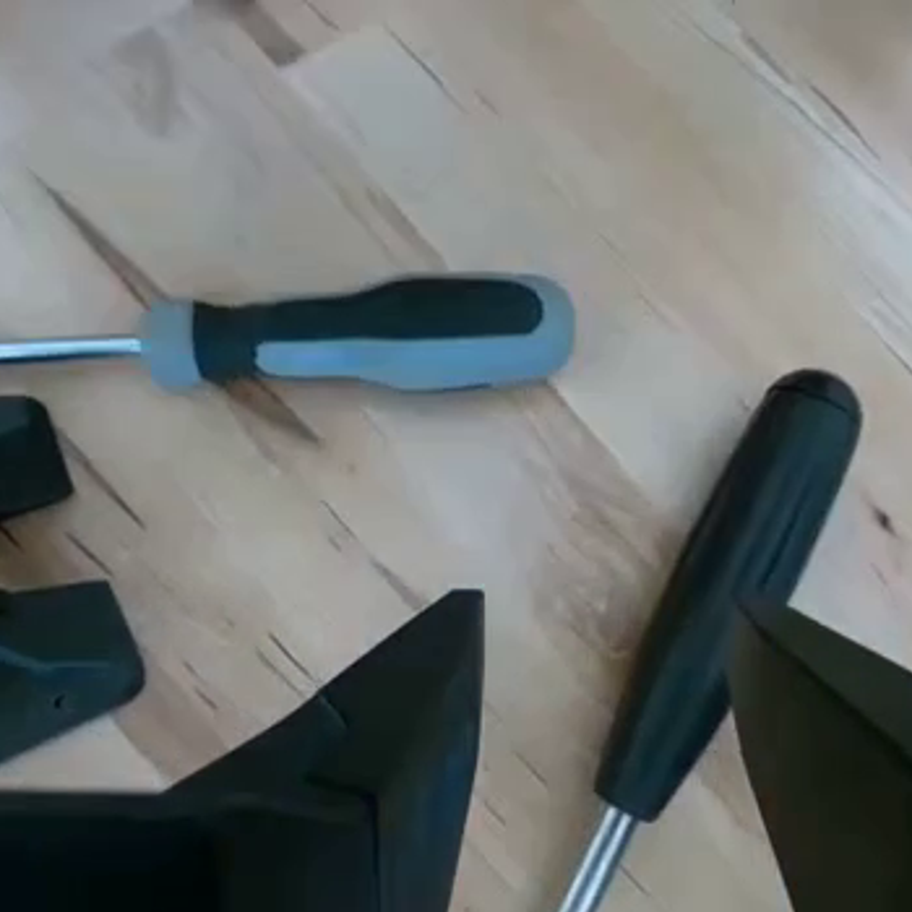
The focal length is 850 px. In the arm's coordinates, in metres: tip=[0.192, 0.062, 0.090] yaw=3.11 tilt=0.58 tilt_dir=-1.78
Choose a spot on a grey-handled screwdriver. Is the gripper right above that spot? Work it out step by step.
Grey-handled screwdriver: at (345, 332)
Going straight down, the gripper lands at: (524, 636)
Error right in the image ≈ -0.045 m
Error up in the image ≈ 0.069 m
Image right, in the arm's axes = (cos(yaw), sin(yaw)) = (cos(3.11), sin(3.11)) = (-1.000, 0.032)
Image up, in the arm's axes = (-sin(yaw), cos(yaw)) = (-0.032, -1.000)
Move = error right * image right + error up * image up = -0.045 * (-1.000, 0.032) + 0.069 * (-0.032, -1.000) = (0.043, -0.070) m
Goal = tip + move = (0.192, 0.062) + (0.043, -0.070) = (0.235, -0.008) m
Distance to move = sqrt(0.043^2 + (-0.070)^2) = 0.082 m
Lined up (within 0.02 m)? 0.082 >= 0.02, so no
